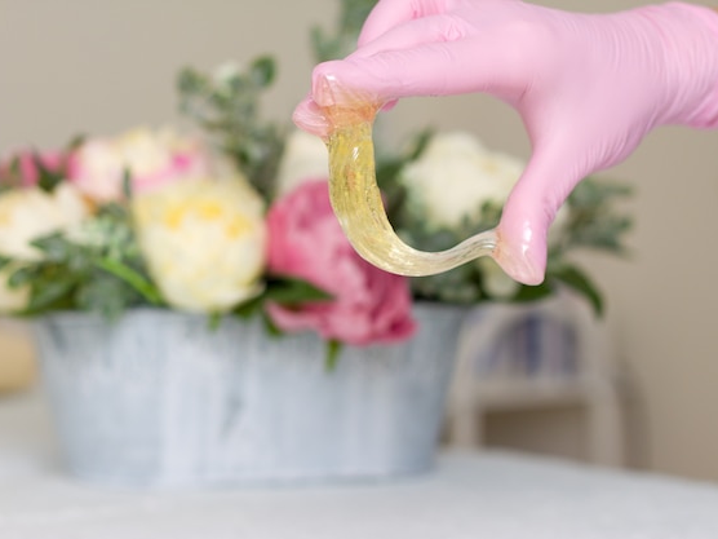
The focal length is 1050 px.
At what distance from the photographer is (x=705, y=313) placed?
7.79 ft

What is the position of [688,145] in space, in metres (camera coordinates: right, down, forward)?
(0.75, -0.28, 2.39)

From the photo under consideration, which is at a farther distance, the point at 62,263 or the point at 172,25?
the point at 172,25

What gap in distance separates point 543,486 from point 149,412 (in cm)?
29

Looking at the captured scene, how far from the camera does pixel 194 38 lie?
277cm

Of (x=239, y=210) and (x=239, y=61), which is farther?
(x=239, y=61)

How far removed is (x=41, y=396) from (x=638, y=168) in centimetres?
149

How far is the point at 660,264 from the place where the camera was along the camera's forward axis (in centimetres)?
252

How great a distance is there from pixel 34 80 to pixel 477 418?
143 centimetres

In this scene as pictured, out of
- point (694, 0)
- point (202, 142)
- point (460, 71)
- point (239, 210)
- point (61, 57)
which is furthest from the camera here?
point (61, 57)

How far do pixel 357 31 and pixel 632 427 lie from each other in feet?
6.90

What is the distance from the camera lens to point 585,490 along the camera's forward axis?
73 centimetres

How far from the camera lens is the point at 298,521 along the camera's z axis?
62cm

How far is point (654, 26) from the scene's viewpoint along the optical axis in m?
0.49

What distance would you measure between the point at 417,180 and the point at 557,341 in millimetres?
1999

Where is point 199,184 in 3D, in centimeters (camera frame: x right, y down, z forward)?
(-11, -6, 70)

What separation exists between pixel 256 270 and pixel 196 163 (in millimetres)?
149

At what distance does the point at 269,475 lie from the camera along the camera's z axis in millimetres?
757

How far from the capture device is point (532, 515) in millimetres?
629

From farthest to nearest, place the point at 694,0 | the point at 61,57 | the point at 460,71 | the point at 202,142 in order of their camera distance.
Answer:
the point at 61,57 > the point at 694,0 > the point at 202,142 > the point at 460,71

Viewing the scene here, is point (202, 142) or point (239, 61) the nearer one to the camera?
point (202, 142)

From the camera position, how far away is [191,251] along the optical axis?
0.66m

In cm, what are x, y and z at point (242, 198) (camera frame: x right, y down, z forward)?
(-8, -5, 70)
